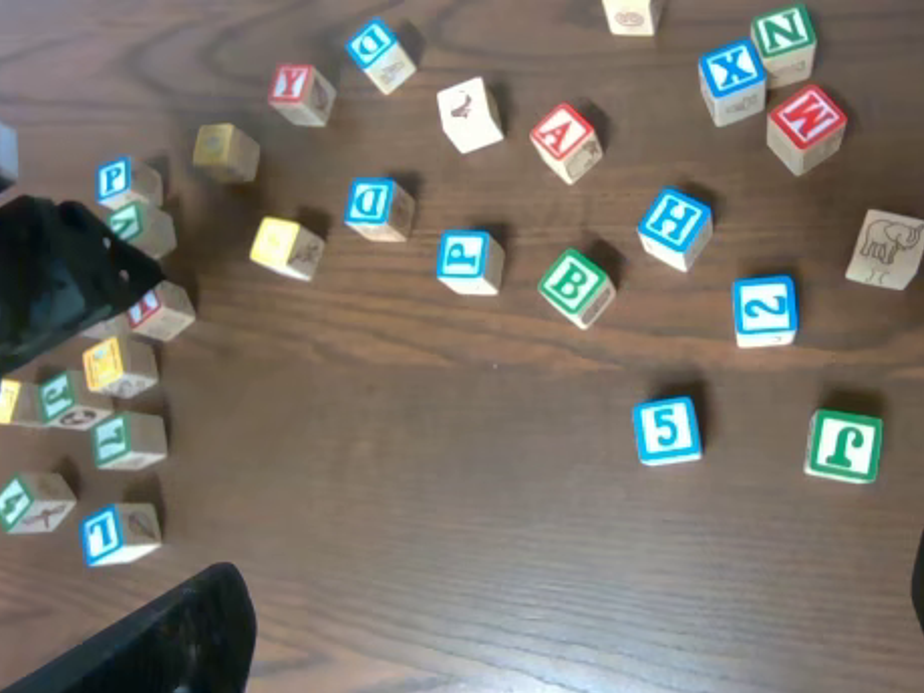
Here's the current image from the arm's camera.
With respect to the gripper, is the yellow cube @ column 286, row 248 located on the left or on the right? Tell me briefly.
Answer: My answer: left.
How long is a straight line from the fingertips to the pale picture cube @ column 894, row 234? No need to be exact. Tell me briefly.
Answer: Something like 30 cm.
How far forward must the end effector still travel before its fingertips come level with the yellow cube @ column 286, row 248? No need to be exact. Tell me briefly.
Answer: Roughly 34 cm.
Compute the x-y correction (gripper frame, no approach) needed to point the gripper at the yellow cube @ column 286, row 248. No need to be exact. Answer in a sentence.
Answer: Shift 18 cm to the left and 4 cm down.
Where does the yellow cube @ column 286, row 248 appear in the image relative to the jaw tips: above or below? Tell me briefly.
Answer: In the image, the yellow cube @ column 286, row 248 is above the jaw tips.
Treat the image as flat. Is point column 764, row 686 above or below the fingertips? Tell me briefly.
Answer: Point column 764, row 686 appears below the fingertips in the image.
